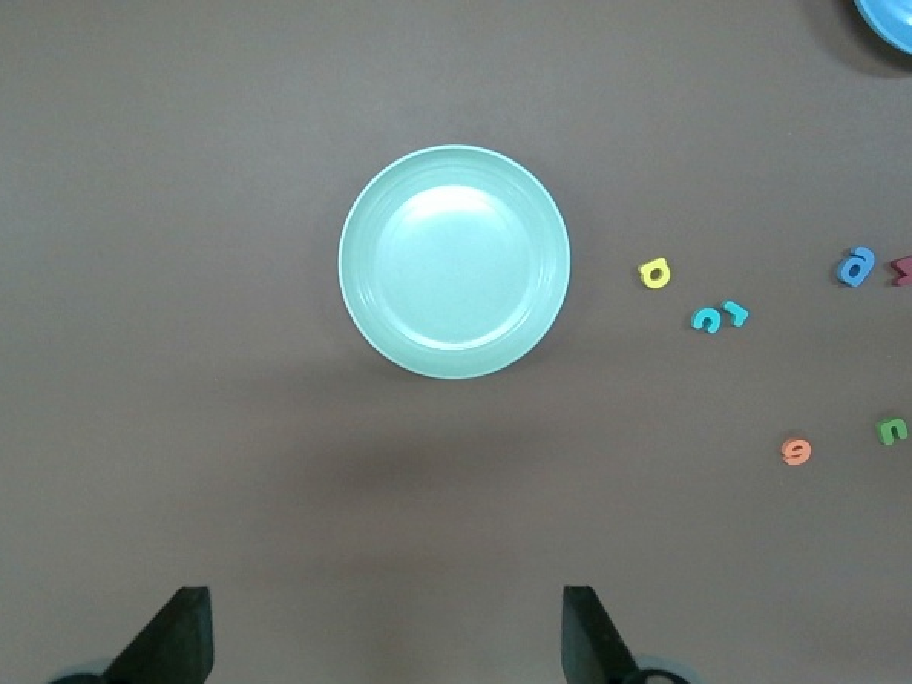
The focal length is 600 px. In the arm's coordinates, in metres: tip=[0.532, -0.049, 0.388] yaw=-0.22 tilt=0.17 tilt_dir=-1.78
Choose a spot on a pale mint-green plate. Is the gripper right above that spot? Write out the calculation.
Pale mint-green plate: pixel (454, 241)
Where the gripper would land: (413, 333)
Gap right in the image ≈ 0.038 m
Gap up in the image ≈ 0.080 m
Image right, in the arm's axes = (cos(yaw), sin(yaw)) = (cos(-0.22), sin(-0.22)) = (0.976, -0.218)
Image up, in the arm's axes = (-sin(yaw), cos(yaw)) = (0.218, 0.976)
Move = gap right · image right + gap up · image up = 0.038 · (0.976, -0.218) + 0.080 · (0.218, 0.976) = (0.055, 0.070) m
Target = tip + move = (0.532, -0.049) + (0.055, 0.070) = (0.587, 0.021) m
Length of the move = √(0.055² + 0.070²) = 0.089 m
Lined up (within 0.02 m)? 0.089 ≥ 0.02, so no
